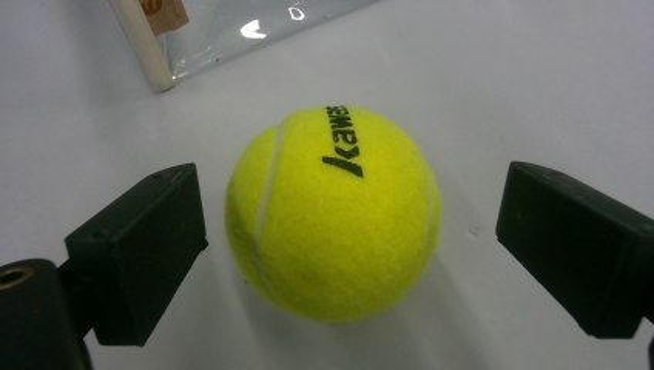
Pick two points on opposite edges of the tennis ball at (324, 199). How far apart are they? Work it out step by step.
Real size ≈ 5.8 cm
Opposite edges: (285, 119), (380, 310)
Size in the image = sqrt((380 - 285)^2 + (310 - 119)^2) = 213 px
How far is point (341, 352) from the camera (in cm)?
12.3
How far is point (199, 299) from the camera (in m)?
0.131
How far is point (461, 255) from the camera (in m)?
0.136
